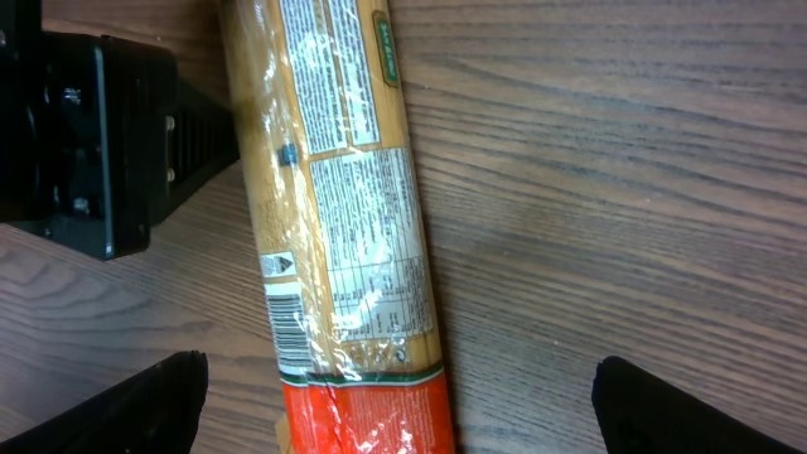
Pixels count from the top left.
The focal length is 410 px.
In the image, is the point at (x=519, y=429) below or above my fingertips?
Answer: The point at (x=519, y=429) appears below the fingertips in the image.
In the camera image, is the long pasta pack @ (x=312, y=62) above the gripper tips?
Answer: Yes.
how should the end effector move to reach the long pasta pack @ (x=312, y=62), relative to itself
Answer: 3.8 centimetres to the left, 6.2 centimetres up and 11.3 centimetres forward in the hand's frame.
